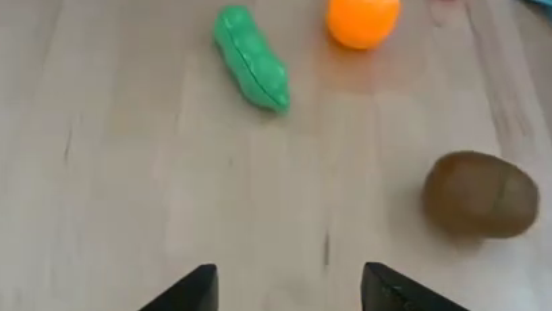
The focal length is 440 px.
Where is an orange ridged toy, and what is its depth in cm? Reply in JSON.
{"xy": [363, 11], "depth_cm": 30.2}
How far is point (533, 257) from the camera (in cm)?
28.8
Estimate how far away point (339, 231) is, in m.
0.270
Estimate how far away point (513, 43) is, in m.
0.372
